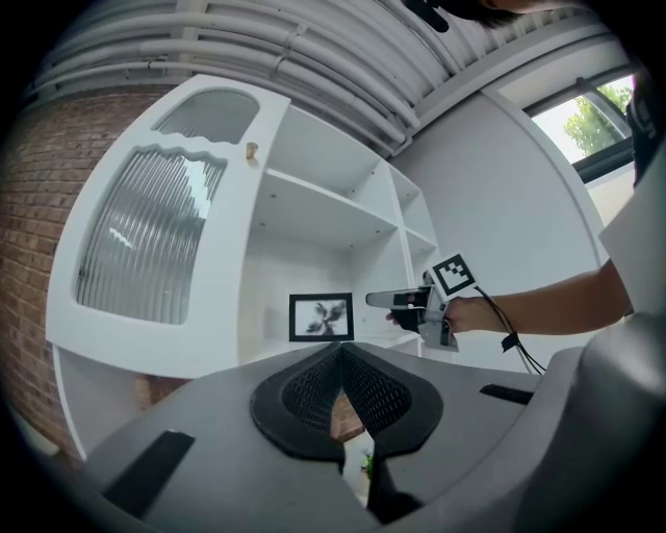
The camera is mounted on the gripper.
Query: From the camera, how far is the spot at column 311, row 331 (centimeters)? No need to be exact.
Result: 35 centimeters.
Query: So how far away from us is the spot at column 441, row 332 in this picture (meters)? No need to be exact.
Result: 0.21 meters.
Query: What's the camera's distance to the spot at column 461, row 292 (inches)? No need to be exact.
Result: 7 inches.
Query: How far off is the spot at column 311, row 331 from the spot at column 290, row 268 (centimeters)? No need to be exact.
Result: 21 centimeters.
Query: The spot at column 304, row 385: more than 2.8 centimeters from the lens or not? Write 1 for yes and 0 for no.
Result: 1
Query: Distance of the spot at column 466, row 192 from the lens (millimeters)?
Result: 767 millimeters.
